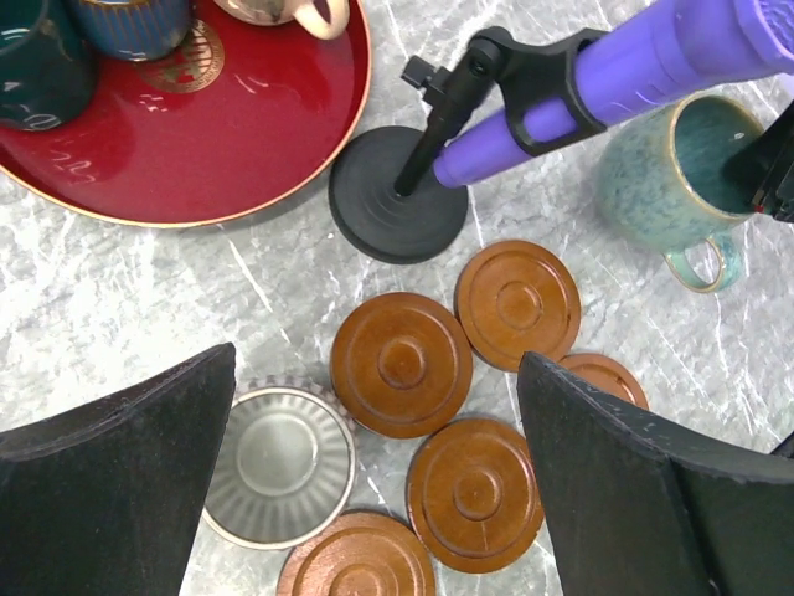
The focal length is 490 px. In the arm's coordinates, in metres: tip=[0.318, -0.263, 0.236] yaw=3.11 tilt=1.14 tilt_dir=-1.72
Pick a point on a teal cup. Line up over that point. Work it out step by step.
Teal cup: pixel (665, 198)
Going straight down, the gripper lands at: (326, 388)
Gap right in the picture ≈ 0.222 m
Gap up in the picture ≈ 0.133 m
Picture right, in the arm's axes = (cos(yaw), sin(yaw)) = (cos(3.11), sin(3.11)) = (-1.000, 0.032)
Picture up, in the arm's axes = (-sin(yaw), cos(yaw)) = (-0.032, -1.000)
Move = gap right * picture right + gap up * picture up = 0.222 * (-1.000, 0.032) + 0.133 * (-0.032, -1.000) = (-0.226, -0.126) m
Target = tip + move = (0.318, -0.263) + (-0.226, -0.126) = (0.092, -0.389) m
Length of the move = sqrt((-0.226)^2 + (-0.126)^2) = 0.259 m
Already lined up (within 0.02 m)? 0.259 >= 0.02, so no
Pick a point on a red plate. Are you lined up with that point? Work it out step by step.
Red plate: pixel (196, 137)
Going straight down, the gripper lands at: (326, 388)
Gap right in the picture ≈ -0.102 m
Gap up in the picture ≈ 0.189 m
Picture right, in the arm's axes = (cos(yaw), sin(yaw)) = (cos(3.11), sin(3.11)) = (-1.000, 0.032)
Picture up, in the arm's axes = (-sin(yaw), cos(yaw)) = (-0.032, -1.000)
Move = gap right * picture right + gap up * picture up = -0.102 * (-1.000, 0.032) + 0.189 * (-0.032, -1.000) = (0.096, -0.192) m
Target = tip + move = (0.318, -0.263) + (0.096, -0.192) = (0.414, -0.455) m
Length of the move = sqrt(0.096^2 + (-0.192)^2) = 0.215 m
Lined up (within 0.02 m)? 0.215 >= 0.02, so no
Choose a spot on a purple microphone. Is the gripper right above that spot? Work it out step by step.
Purple microphone: pixel (682, 49)
Going straight down, the gripper lands at: (326, 388)
Gap right in the picture ≈ 0.090 m
Gap up in the picture ≈ 0.099 m
Picture right, in the arm's axes = (cos(yaw), sin(yaw)) = (cos(3.11), sin(3.11)) = (-1.000, 0.032)
Picture up, in the arm's axes = (-sin(yaw), cos(yaw)) = (-0.032, -1.000)
Move = gap right * picture right + gap up * picture up = 0.090 * (-1.000, 0.032) + 0.099 * (-0.032, -1.000) = (-0.093, -0.096) m
Target = tip + move = (0.318, -0.263) + (-0.093, -0.096) = (0.225, -0.359) m
Length of the move = sqrt((-0.093)^2 + (-0.096)^2) = 0.134 m
Lined up (within 0.02 m)? 0.134 >= 0.02, so no
